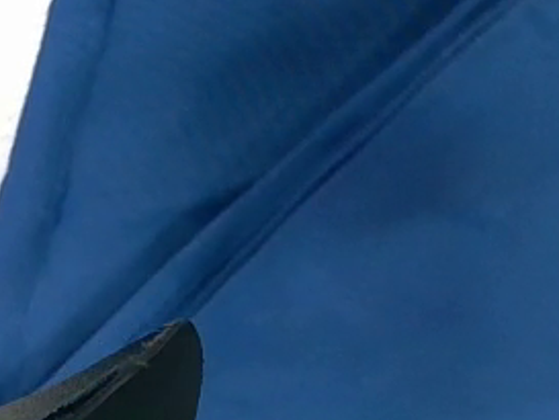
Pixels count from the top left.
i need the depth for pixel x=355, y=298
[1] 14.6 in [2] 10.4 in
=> [2]
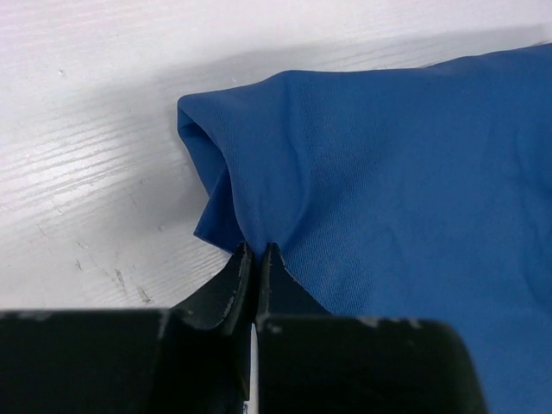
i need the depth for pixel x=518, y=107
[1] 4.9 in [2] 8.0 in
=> [2]
